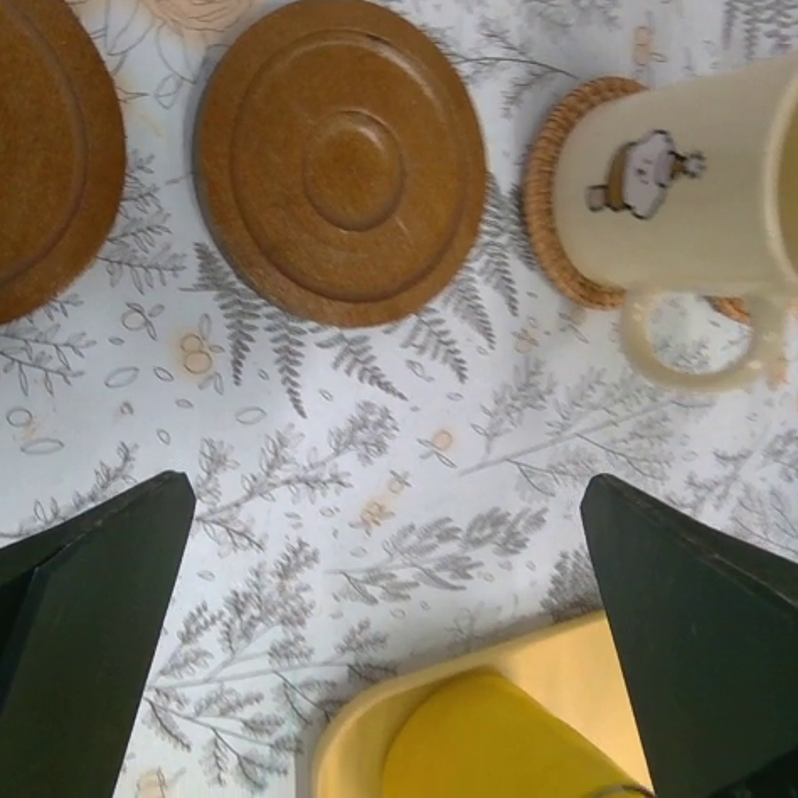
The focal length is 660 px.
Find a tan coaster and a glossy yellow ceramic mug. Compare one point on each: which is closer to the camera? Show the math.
Tan coaster: at (605, 90), depth ≈ 27.7 cm
Glossy yellow ceramic mug: at (758, 182), depth ≈ 19.3 cm
Comparison: 19.3 < 27.7
Answer: glossy yellow ceramic mug
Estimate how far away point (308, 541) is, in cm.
25.3
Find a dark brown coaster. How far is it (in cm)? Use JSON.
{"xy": [342, 167], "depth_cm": 22.7}
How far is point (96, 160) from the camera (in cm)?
18.7
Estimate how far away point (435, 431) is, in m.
0.273
